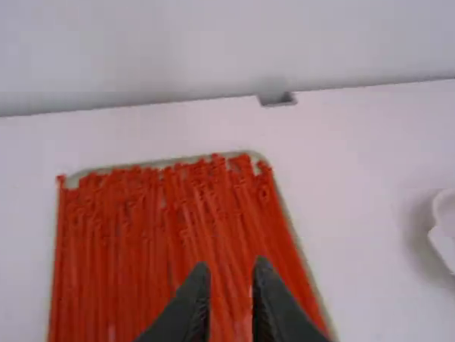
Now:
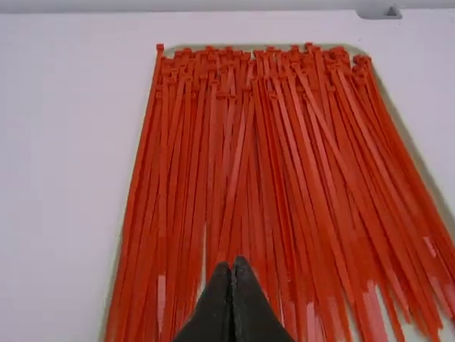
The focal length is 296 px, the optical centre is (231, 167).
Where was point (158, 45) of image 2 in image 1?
[58, 177]
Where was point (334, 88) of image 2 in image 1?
[240, 210]
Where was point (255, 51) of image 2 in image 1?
[163, 168]
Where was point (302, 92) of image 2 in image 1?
[211, 221]
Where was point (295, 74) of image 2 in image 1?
[203, 198]
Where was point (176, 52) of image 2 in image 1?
[80, 180]
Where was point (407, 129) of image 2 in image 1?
[305, 245]
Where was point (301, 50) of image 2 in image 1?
[209, 160]
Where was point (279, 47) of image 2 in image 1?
[187, 160]
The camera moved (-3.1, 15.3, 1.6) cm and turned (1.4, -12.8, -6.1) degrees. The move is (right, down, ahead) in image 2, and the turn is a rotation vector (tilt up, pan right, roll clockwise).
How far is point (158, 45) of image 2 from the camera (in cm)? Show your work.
Same point in image 1: (58, 177)
Lens distortion: small
Without the rotation = (58, 177) rotated by (-1.4, 12.8, 6.1) degrees = (137, 170)
Disparity in y = 170 - 45 = 125 px
Pixels from centre = 170 - 167 = 3 px
Depth = (focal length * move down - pixels from centre * move ahead) / disparity = (296 * 15.3 - 3 * 1.6) / 125 = (4528.8 - 4.8) / 125 = 4524 / 125 = 36.2 cm
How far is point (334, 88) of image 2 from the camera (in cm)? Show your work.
Same point in image 1: (240, 210)
Lens distortion: small
Without the rotation = (240, 210) rotated by (-1.4, 12.8, 6.1) degrees = (303, 223)
Disparity in y = 223 - 88 = 135 px
Pixels from centre = 223 - 167 = 56 px
Depth = (focal length * move down - pixels from centre * move ahead) / disparity = (296 * 15.3 - 56 * 1.6) / 135 = (4528.8 - 89.6) / 135 = 4439.2 / 135 = 32.9 cm
